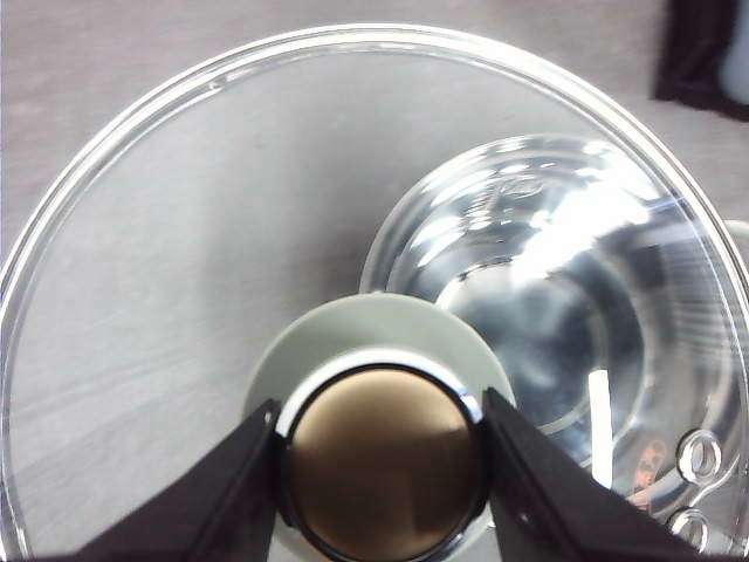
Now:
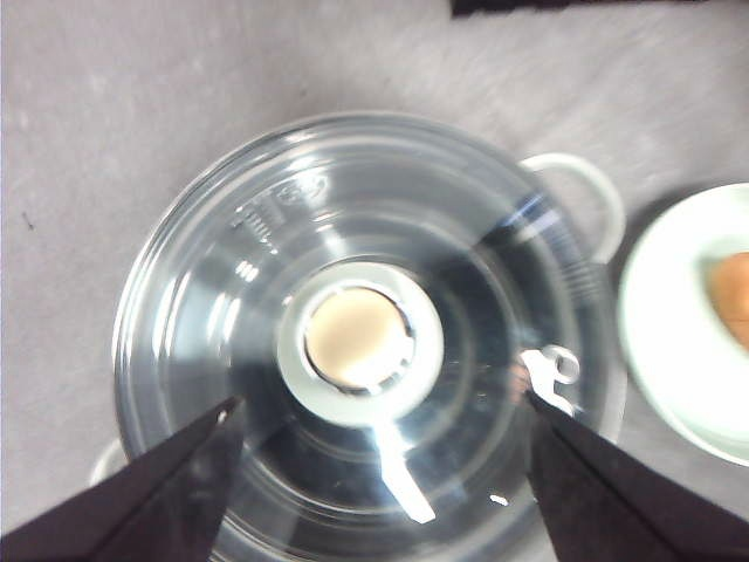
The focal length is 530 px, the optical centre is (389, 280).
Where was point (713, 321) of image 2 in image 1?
out of view
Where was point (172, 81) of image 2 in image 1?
[409, 73]
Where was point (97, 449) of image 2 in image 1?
[259, 342]
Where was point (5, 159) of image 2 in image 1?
[256, 88]
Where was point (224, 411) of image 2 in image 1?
on the gripper
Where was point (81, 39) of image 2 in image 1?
[346, 16]
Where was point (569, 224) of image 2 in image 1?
out of view
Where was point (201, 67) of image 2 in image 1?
[436, 70]
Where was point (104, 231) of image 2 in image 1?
[319, 171]
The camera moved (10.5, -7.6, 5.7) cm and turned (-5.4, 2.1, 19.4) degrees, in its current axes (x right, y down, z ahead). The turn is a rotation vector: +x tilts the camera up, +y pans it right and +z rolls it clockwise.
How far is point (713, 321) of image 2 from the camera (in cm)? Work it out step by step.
Match in image 1: out of view, so can't triangulate
Depth by eye ~ 40.0 cm
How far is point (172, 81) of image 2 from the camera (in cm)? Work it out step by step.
Match in image 1: (409, 73)
Lens distortion: small
With the camera's turn undone = (409, 73) rotated by (5.4, -2.1, -19.4) degrees = (309, 22)
Disparity in x = 309 - 172 = 137 px
Pixels from centre = 309 - 389 = -80 px
Depth = (focal length * move right - pixels from centre * move ahead) / disparity = (530 * 10.5 - (-80) * 5.7) / 137 = (5565 - (-456)) / 137 = 6021 / 137 = 43.9 cm
